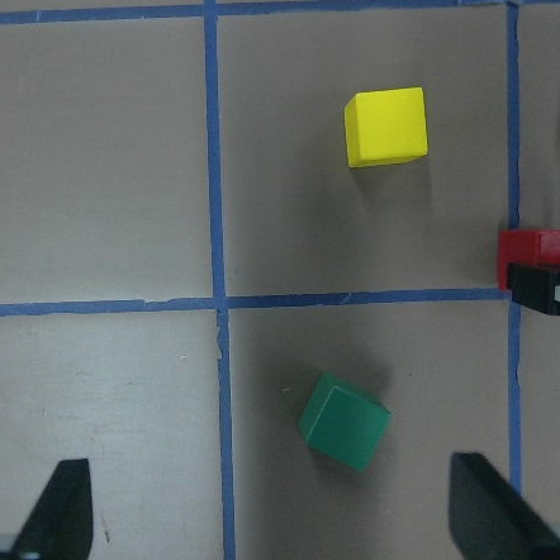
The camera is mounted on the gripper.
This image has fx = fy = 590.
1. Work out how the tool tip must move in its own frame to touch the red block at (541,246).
22.0 cm right, 3.6 cm up, 27.5 cm forward
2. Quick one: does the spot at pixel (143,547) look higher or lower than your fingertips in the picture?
lower
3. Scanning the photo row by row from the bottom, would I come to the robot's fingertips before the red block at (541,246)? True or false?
true
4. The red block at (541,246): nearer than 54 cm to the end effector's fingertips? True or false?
true
